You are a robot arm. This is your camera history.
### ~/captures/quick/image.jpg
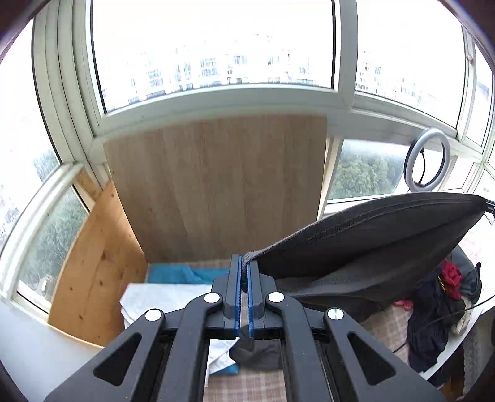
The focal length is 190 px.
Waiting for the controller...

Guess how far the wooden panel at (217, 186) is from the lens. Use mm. 466 mm
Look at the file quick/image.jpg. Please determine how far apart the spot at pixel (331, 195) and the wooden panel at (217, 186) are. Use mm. 476 mm
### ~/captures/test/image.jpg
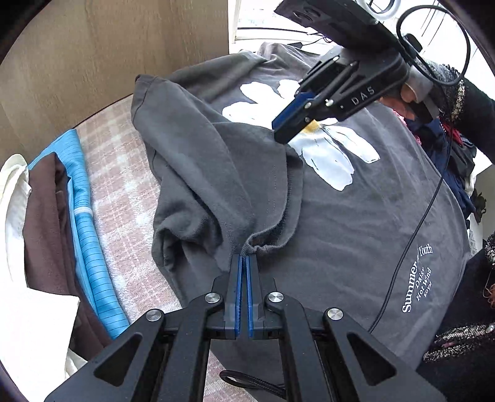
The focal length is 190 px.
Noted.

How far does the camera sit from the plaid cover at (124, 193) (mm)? 170 mm
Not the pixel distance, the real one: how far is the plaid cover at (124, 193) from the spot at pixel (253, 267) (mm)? 155 mm
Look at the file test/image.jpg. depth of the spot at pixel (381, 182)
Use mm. 209 mm
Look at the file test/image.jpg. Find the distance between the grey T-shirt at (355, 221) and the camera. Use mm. 183 mm
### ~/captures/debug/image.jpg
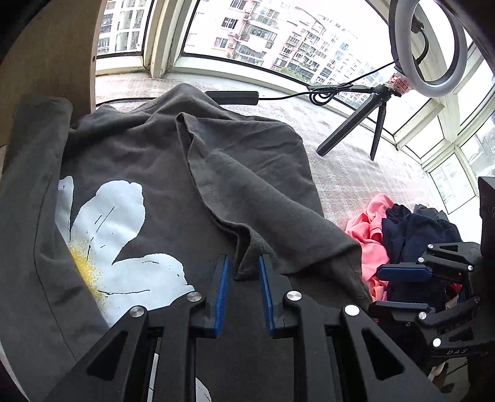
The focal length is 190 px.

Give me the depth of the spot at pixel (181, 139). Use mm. 161 mm
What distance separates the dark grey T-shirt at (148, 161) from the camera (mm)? 153 mm
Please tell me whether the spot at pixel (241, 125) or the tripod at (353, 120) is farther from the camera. the tripod at (353, 120)
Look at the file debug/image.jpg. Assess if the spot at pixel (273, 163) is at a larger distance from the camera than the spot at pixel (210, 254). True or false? true
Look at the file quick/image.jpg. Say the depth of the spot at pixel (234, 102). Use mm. 368 mm
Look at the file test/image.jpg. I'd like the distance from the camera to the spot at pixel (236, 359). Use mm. 128 mm
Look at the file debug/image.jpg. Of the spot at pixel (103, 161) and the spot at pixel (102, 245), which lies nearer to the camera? the spot at pixel (102, 245)
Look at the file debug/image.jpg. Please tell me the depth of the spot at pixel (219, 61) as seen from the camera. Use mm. 277 mm
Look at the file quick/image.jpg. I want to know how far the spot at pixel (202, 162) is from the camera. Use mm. 427 mm
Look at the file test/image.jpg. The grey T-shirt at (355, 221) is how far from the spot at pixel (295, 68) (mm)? 299 mm
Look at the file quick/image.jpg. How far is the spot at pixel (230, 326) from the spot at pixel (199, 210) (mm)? 459 mm
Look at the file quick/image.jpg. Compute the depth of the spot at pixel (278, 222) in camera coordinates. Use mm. 549 mm
